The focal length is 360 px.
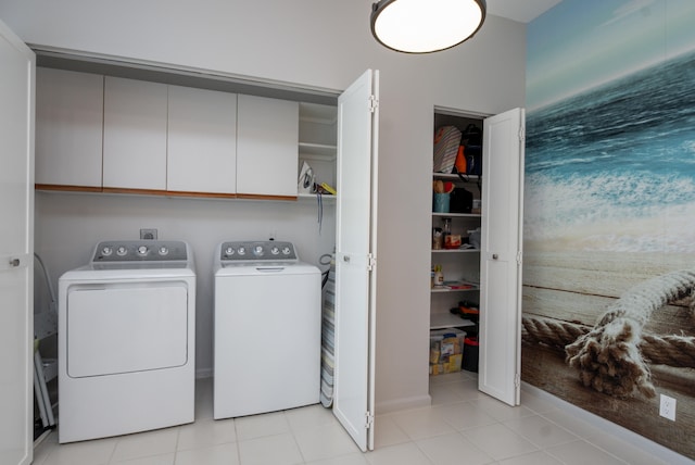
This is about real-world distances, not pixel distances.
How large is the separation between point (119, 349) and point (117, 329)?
0.12 metres

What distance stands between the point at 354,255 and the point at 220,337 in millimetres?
1024

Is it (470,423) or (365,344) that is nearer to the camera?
(365,344)

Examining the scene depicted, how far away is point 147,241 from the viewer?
8.66 ft

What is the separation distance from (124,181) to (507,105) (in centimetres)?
296

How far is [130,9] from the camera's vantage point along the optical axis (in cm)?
203

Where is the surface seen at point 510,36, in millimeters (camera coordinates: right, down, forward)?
(1348, -1617, 2947)

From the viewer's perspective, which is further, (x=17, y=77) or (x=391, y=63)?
(x=391, y=63)

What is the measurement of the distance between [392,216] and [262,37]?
1.45m

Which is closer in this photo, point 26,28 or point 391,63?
point 26,28

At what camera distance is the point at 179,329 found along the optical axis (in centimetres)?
223

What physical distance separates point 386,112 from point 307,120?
895mm

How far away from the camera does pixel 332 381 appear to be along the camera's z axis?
2480 millimetres

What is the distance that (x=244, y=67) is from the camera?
2230mm

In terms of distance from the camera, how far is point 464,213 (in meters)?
3.35

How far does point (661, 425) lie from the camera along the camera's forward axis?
203 cm

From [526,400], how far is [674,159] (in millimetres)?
1916

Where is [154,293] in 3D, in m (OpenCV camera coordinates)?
(-1.17, 0.37, 2.17)

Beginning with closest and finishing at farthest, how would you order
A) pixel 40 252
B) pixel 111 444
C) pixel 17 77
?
pixel 17 77 < pixel 111 444 < pixel 40 252

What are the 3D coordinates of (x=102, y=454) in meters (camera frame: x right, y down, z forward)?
(-1.36, 1.23, 1.98)

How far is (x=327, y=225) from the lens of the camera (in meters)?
3.26

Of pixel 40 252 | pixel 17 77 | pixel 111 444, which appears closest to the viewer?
pixel 17 77

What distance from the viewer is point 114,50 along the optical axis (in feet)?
6.58
